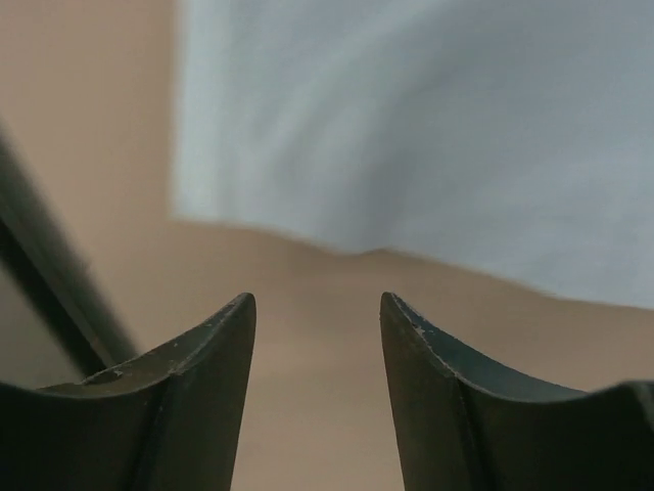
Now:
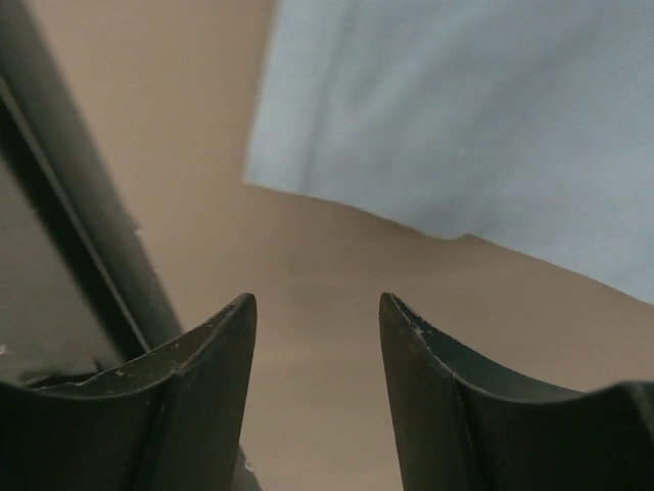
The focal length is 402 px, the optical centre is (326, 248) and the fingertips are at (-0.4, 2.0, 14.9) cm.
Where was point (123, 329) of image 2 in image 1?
[88, 355]
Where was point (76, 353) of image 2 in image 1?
[41, 377]
